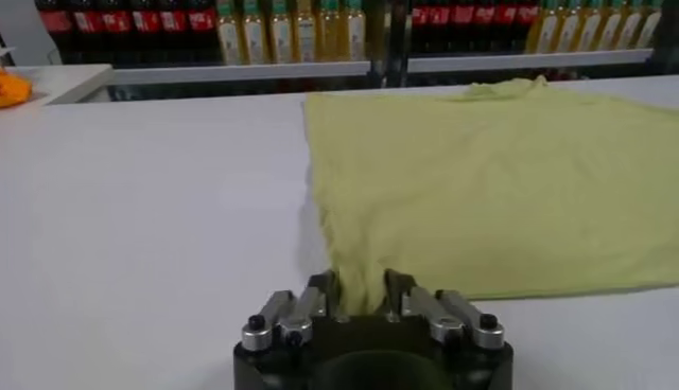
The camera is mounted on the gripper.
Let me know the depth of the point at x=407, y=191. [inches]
About 13.1 inches.
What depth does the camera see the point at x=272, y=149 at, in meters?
About 0.410 meters.
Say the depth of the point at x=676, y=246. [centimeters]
About 27.8 centimeters.
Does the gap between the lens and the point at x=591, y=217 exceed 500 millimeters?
No.
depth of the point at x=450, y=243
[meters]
About 0.276 meters.
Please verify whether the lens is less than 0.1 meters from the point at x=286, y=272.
No.
